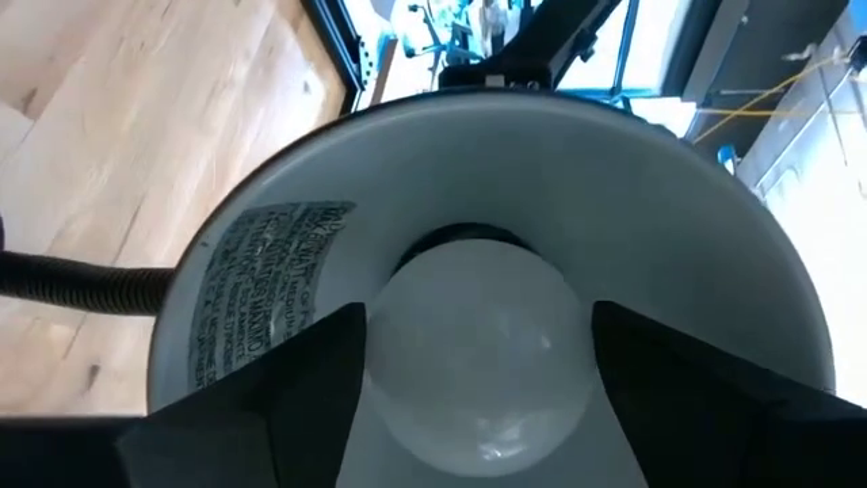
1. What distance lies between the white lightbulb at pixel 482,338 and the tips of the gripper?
0.2 in.
